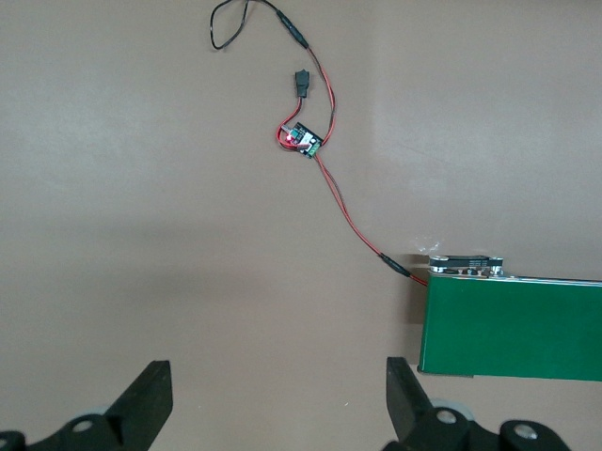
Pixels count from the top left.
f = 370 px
Question: the depth at the surface at (284,190)?
Answer: about 57.7 cm

Question: What distance is there between the surface at (165,209) and the surface at (436,23)?
Answer: about 50.6 cm

Question: What is the Euclidean distance between the surface at (99,69) and the surface at (217,288)?
Answer: about 38.4 cm

Question: Measure the surface at (284,190) to the surface at (551,400), straight line.
Answer: about 58.6 cm

